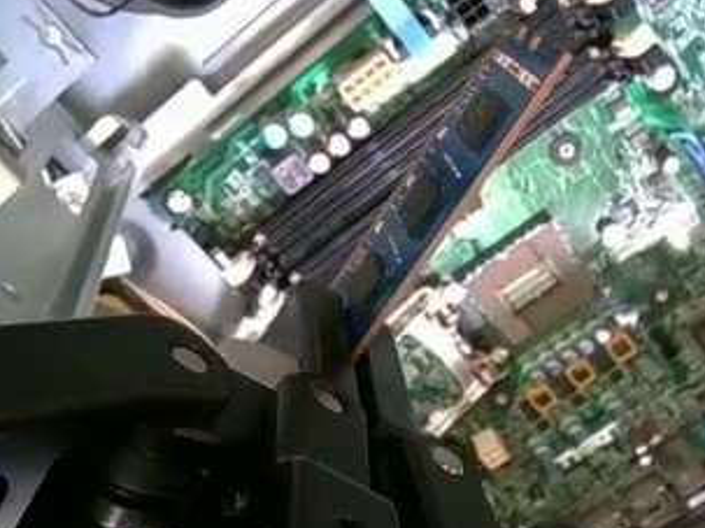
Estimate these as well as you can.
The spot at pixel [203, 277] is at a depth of 35.7 cm.
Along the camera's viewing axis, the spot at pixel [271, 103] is 32.2 cm out.
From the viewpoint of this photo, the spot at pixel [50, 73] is 26.7 cm away.
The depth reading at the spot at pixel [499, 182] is 34.3 cm.
